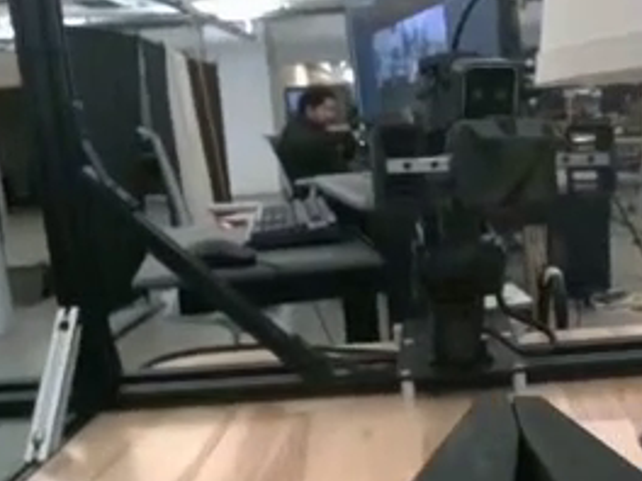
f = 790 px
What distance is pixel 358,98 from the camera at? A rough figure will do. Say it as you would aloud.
one thousand six hundred fifty-nine millimetres
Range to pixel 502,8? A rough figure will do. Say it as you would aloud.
nine hundred twenty-nine millimetres
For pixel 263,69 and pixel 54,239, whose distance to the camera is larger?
pixel 263,69
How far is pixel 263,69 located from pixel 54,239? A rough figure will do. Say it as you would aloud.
four thousand seven hundred five millimetres
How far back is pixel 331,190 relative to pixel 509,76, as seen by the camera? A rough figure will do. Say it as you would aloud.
eight hundred seventy-seven millimetres
